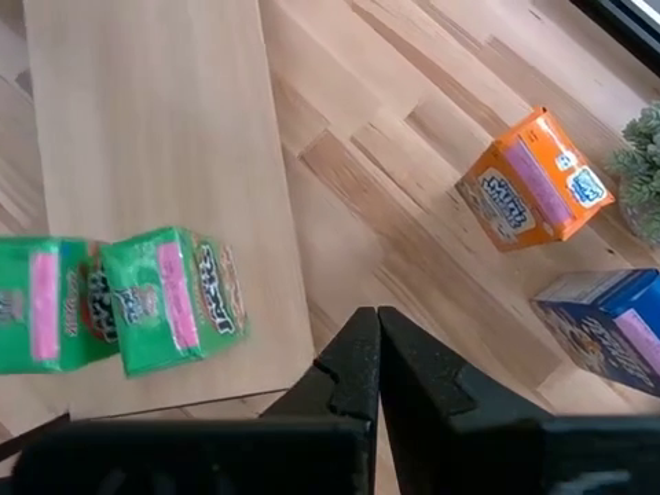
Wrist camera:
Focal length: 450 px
### Is pixel <105, 261> or is pixel <446, 410> the farther one from the camera?
1. pixel <105, 261>
2. pixel <446, 410>
1. pixel <105, 261>

### Is pixel <154, 301> or is pixel <99, 371> the farther one from the camera?
1. pixel <154, 301>
2. pixel <99, 371>
2. pixel <99, 371>

### So how far is pixel <440, 40> from pixel <105, 261>?
1. 339 mm
2. 1145 mm
3. 623 mm
4. 2104 mm
1. 339 mm

### Less than 180 mm between the lens and pixel <440, 40>?
1. Yes
2. No
2. No

### Checking: how far is pixel <114, 65> from my camera right now?
1. 83 mm
2. 39 mm
3. 176 mm
4. 373 mm
4. 373 mm

### What depth does the camera see pixel <70, 74> at?
1. 231 mm
2. 143 mm
3. 375 mm
4. 88 mm
3. 375 mm

### How far off is pixel <114, 65> from pixel <70, 74>?
1. 112 mm
2. 65 mm
3. 192 mm
4. 38 mm
4. 38 mm

